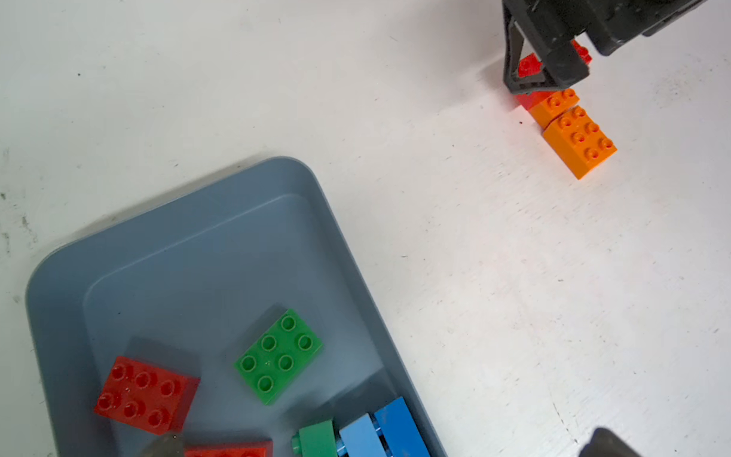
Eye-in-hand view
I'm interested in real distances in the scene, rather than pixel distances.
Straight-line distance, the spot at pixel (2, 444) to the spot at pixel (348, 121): 30.6 cm.
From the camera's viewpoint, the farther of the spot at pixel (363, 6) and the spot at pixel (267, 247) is the spot at pixel (363, 6).
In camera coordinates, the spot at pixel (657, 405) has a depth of 27.2 cm.
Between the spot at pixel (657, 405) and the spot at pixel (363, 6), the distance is 39.1 cm.
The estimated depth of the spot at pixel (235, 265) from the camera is 29.8 cm.
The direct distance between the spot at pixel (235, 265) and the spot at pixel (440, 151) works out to 18.1 cm.
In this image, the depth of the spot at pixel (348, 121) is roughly 34.0 cm.
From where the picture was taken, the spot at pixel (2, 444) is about 26.2 cm away.
